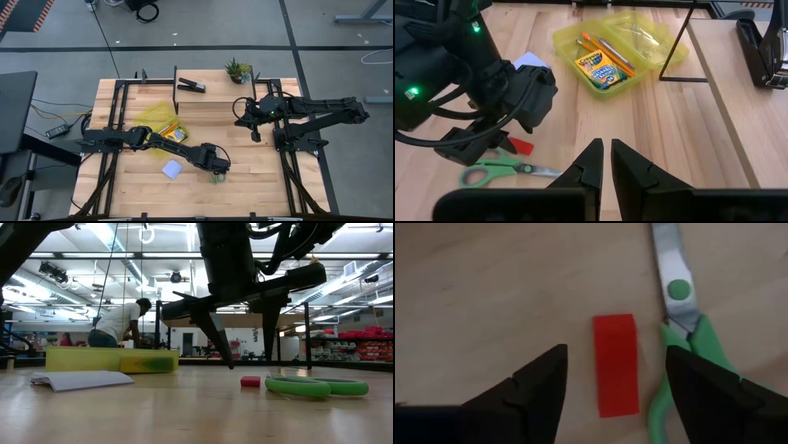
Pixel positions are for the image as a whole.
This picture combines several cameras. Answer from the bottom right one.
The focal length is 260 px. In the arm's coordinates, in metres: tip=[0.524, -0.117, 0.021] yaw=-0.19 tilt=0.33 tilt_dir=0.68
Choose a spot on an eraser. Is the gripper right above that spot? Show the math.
Eraser: pixel (616, 364)
Where the gripper would land: (610, 349)
Gap right in the image ≈ 0.003 m
Gap up in the image ≈ -0.007 m
Image right, in the arm's axes = (cos(yaw), sin(yaw)) = (cos(-0.19), sin(-0.19)) = (0.982, -0.189)
Image up, in the arm's axes = (-sin(yaw), cos(yaw)) = (0.189, 0.982)
Move = gap right × image right + gap up × image up = 0.003 × (0.982, -0.189) + (-0.007) × (0.189, 0.982) = (0.002, -0.007) m
New position = tip + move = (0.524, -0.117) + (0.002, -0.007) = (0.526, -0.124) m
Distance to move = √(0.002² + (-0.007)²) = 0.007 m
Lined up (within 0.02 m)? 0.007 < 0.02, so yes
